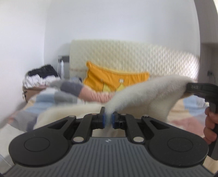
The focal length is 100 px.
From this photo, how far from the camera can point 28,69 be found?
928 mm

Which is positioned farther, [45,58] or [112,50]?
[45,58]

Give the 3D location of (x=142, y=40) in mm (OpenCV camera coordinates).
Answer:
(404, -540, 1107)

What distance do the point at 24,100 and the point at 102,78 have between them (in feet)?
3.072

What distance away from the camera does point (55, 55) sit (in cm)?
120.3

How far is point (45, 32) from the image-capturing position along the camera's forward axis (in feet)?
3.672

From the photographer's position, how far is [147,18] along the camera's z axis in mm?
1036

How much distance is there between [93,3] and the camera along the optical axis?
40.09 inches

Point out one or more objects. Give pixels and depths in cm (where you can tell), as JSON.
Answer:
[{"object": "orange cushion", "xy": [116, 79], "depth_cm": 94.3}, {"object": "large garment", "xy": [143, 92]}, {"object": "quilted off-white headboard", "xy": [136, 57], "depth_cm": 105.6}]

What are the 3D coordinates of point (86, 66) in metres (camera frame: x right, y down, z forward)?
(-0.252, -0.200, 1.095)

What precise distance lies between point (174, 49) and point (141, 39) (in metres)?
0.446

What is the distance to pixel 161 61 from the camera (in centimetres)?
104.8

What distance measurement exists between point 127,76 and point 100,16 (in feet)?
2.707

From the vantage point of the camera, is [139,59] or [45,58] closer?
[139,59]

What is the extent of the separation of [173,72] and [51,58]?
1609 millimetres

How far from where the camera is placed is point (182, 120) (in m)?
0.439

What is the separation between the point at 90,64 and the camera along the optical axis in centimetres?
97.3
